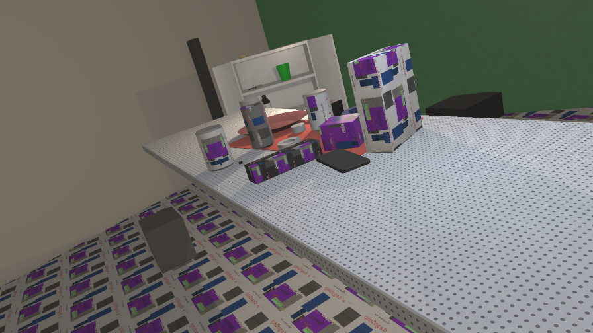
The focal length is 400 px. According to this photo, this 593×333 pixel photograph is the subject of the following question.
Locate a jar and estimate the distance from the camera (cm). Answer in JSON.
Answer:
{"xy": [256, 122], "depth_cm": 112.3}

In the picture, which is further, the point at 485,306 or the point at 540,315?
the point at 485,306

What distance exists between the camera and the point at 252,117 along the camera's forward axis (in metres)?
1.118

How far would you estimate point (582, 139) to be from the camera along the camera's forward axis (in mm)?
656

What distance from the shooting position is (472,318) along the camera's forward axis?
36.5 centimetres

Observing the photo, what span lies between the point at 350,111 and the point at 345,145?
0.196 m

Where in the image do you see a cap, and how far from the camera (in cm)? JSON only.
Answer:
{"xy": [298, 127], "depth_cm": 121.4}

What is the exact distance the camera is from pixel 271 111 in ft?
5.702

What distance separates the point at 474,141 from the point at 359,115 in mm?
228

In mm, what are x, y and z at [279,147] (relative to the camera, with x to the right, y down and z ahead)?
(-45, -52, 1063)

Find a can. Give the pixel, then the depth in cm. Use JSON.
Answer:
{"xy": [214, 147], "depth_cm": 104.3}

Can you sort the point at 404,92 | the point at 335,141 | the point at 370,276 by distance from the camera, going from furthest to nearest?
the point at 335,141
the point at 404,92
the point at 370,276

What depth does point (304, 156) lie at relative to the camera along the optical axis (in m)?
0.920

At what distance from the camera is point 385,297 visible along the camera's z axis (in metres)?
0.431

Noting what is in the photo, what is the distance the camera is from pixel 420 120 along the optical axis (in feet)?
3.068

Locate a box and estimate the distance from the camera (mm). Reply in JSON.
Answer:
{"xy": [282, 160], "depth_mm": 896}

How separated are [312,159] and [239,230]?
6.546ft

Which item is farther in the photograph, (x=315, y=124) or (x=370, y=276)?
(x=315, y=124)

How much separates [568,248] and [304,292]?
163.7cm

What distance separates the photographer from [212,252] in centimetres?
261.4

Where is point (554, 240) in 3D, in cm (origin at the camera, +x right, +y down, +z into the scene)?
(28.0, 8.1, 43.6)
